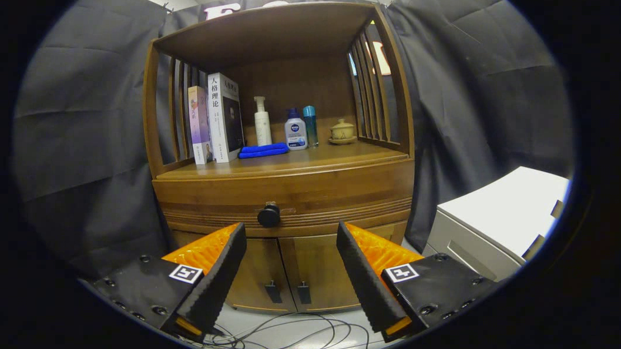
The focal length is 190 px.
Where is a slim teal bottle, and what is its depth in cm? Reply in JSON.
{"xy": [309, 113], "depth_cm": 56.5}
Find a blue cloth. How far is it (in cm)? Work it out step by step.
Pixel: (278, 148)
Opposite edges: (240, 153), (288, 148)
Size in the image = √((288 - 240)² + (153 - 148)²) = 48 px
True size ≈ 13.1 cm
Distance = focal length · true size / size in the image = 190 · 13.1 / 48 = 51.9 cm
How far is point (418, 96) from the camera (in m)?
0.944
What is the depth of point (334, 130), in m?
0.564
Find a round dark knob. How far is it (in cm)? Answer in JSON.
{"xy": [268, 216], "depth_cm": 29.9}
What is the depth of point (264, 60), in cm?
62.8
